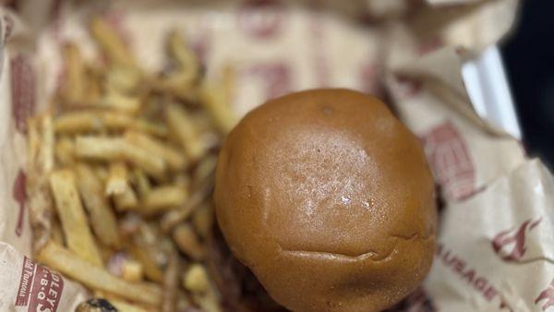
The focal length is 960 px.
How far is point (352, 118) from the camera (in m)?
0.512
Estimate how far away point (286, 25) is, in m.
0.673
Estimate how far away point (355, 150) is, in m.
0.500
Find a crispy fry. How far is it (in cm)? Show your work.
Pixel: (39, 184)
Opposite edges: (36, 117), (41, 247)
Size in the image = √((41 - 36)² + (247 - 117)²) = 130 px
True size ≈ 7.3 cm
Distance from the camera = focal length · true size / size in the image = 960 · 7.3 / 130 = 53.9 cm
